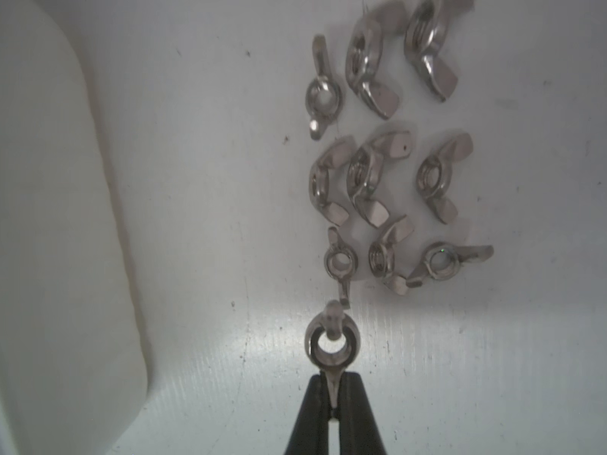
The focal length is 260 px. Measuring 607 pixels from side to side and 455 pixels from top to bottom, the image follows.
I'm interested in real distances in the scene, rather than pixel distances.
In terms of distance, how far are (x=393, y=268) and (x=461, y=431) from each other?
0.282 ft

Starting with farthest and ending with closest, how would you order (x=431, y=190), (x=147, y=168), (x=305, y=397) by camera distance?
(x=147, y=168)
(x=431, y=190)
(x=305, y=397)

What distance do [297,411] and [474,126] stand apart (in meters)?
0.15

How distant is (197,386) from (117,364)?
0.143 ft

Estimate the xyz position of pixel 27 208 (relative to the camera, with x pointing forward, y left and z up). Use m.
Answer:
(0.093, 0.099, 0.006)

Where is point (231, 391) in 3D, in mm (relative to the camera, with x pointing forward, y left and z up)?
(142, 40, -87)

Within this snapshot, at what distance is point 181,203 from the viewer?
0.13m

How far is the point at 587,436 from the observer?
0.371ft

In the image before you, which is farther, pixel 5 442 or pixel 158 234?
pixel 158 234

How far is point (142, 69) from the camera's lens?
0.408 ft

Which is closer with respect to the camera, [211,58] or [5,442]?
[5,442]

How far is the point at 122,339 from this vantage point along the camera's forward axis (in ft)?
0.42

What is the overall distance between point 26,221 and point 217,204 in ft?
0.22

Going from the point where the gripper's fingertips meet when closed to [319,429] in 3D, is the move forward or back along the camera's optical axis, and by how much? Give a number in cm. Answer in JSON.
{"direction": "back", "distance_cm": 2.8}

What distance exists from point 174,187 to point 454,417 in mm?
175

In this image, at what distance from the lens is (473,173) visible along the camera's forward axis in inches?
4.22

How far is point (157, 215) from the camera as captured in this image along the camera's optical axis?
13.4 centimetres

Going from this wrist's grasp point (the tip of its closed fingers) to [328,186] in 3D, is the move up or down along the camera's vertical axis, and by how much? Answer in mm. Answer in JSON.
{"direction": "up", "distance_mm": 70}

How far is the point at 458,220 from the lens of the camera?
4.35 inches

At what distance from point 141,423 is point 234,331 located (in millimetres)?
91

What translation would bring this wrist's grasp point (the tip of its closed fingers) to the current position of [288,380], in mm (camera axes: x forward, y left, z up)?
(42, 14, -23)

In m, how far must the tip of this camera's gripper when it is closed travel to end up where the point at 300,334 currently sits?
0.04

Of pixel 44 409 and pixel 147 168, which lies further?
pixel 147 168

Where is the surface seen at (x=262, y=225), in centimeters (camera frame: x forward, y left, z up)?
(12.5, 2.0, 0.1)

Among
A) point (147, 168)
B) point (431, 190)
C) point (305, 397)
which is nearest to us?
point (305, 397)

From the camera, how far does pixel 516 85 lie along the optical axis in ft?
0.33

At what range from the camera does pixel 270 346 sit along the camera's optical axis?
134mm
